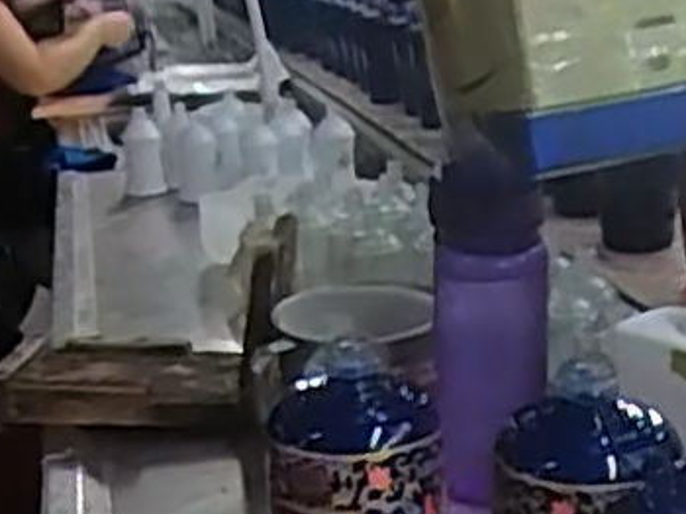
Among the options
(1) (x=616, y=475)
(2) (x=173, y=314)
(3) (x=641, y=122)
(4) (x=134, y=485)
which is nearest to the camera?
(1) (x=616, y=475)

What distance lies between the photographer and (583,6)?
56.2cm

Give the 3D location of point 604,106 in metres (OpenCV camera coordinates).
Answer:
(0.122, -0.070, 0.579)

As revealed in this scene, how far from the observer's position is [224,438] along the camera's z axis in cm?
94.9

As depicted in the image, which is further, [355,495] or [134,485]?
[134,485]

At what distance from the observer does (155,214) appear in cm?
165.8

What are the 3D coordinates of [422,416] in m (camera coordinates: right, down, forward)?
(0.037, 0.074, 0.581)

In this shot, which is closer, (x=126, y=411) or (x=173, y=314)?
(x=126, y=411)

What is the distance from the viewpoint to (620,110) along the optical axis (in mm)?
583

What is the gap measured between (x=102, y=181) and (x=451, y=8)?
1.523 m

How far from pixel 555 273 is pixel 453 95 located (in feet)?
1.062

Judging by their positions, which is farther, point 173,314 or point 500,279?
point 173,314

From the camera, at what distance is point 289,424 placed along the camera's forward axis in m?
0.590

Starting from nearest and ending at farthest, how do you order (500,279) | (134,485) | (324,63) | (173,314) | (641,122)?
(641,122)
(500,279)
(134,485)
(173,314)
(324,63)

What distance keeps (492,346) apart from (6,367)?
40.7cm

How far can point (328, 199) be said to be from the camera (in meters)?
1.306

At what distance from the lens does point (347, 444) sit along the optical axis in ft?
1.839

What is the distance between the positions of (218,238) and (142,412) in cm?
52.2

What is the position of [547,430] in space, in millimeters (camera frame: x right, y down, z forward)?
(90, 76, 547)

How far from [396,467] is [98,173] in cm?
152.7

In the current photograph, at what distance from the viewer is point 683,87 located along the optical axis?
1.924 ft

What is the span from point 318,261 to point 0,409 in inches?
13.21

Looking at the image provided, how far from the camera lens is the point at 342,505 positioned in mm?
561
